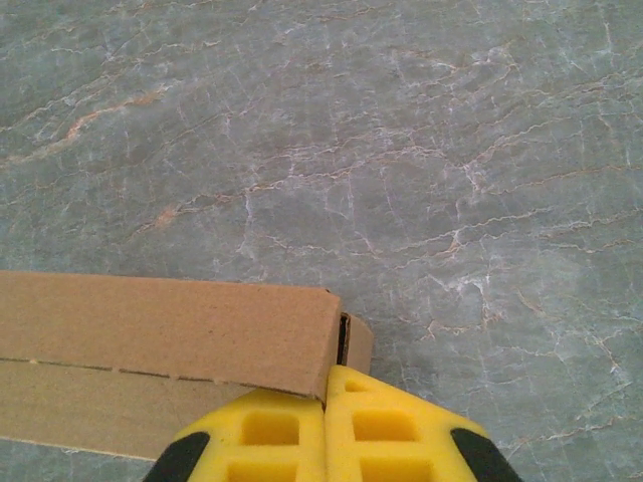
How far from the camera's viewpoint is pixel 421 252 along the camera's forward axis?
9.56 inches

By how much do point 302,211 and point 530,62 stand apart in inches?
7.13

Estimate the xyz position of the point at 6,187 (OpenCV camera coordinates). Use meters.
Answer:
(-0.249, -0.039, 0.303)

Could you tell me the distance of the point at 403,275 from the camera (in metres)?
0.241

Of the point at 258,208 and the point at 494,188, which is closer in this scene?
the point at 494,188

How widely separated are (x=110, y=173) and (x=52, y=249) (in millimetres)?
69

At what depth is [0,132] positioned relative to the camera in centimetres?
31.6

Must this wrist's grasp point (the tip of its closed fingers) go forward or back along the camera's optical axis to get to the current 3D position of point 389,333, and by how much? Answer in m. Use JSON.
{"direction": "forward", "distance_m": 0.142}

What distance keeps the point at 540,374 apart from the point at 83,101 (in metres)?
0.374

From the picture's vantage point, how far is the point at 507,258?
234 mm

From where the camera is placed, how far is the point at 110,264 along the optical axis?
0.274 meters

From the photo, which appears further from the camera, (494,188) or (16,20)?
(16,20)

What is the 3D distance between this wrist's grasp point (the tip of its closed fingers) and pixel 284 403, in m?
0.022

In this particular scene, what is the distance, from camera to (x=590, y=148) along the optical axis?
0.790 feet

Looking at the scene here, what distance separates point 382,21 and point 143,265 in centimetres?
24.3

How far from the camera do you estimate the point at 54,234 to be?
287 millimetres

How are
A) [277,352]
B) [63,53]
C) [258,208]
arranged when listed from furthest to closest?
[63,53] > [258,208] > [277,352]

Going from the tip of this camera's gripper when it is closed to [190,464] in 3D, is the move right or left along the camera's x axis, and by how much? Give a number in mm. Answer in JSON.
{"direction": "left", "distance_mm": 20}

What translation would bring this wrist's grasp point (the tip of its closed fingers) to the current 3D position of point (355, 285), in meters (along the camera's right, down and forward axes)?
(0.018, -0.005, 0.151)

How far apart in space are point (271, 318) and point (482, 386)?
181 mm

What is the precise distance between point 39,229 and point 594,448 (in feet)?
1.259

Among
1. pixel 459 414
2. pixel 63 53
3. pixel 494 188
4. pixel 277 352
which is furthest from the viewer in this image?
pixel 63 53

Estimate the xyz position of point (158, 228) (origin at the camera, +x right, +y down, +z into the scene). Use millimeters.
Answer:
(-117, -7, 275)

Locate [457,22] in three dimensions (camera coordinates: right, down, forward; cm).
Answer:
(9.3, -15.1, 27.4)

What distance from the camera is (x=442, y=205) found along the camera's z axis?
9.73 inches

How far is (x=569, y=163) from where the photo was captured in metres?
0.241
